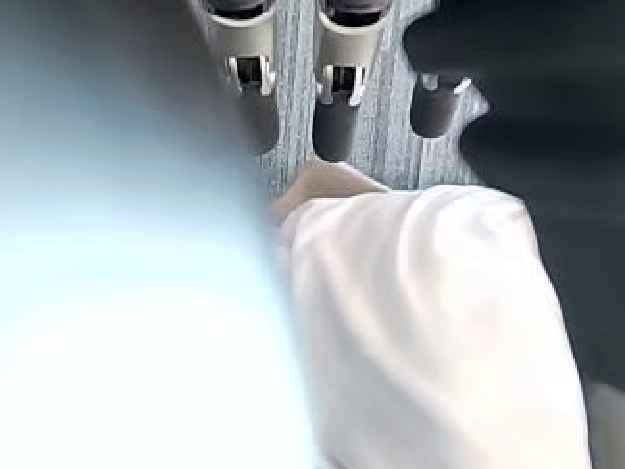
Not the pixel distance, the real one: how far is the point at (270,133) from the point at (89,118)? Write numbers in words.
thirteen centimetres
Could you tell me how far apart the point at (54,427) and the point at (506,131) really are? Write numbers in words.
six centimetres
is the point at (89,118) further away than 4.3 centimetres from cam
yes
